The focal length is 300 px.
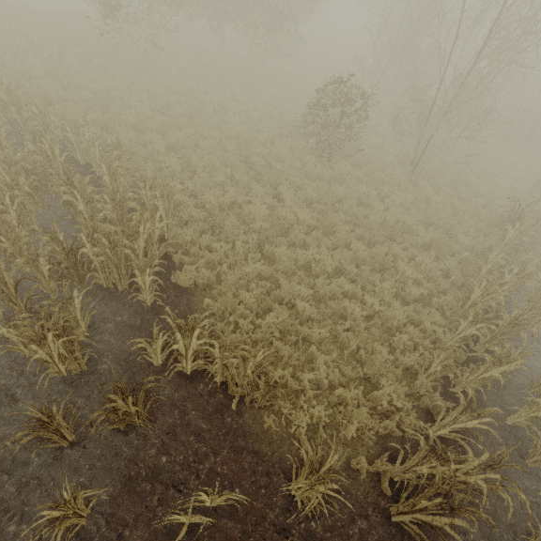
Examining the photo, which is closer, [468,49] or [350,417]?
[350,417]

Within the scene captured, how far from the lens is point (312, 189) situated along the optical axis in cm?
1085

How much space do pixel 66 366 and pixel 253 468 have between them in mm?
3546

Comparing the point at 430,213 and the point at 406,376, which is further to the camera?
the point at 430,213

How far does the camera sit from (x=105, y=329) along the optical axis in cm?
615

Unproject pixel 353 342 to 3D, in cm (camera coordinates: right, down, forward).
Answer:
(186, 159, 672)

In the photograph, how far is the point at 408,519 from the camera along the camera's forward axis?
14.9 feet

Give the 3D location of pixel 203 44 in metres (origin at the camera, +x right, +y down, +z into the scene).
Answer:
(-4.91, -16.62, 21.69)

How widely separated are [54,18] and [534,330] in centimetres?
2795

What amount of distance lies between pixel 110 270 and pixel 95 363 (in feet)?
5.90

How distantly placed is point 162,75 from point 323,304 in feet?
51.3

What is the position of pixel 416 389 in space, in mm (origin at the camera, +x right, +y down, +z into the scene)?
(3142, 2536, 6458)

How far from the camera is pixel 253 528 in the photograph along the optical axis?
4.52 m

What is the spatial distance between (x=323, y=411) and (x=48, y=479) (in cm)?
425

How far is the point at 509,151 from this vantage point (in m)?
18.8

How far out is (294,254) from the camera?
8.44m

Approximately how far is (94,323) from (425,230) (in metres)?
10.4

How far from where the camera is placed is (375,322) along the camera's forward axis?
7417 mm

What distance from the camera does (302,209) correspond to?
9.87 m

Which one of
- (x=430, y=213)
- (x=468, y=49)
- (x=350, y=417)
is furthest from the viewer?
(x=468, y=49)

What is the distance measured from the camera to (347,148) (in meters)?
13.4

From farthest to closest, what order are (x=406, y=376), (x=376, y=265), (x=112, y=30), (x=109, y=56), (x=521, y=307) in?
(x=109, y=56) > (x=112, y=30) > (x=521, y=307) > (x=376, y=265) > (x=406, y=376)
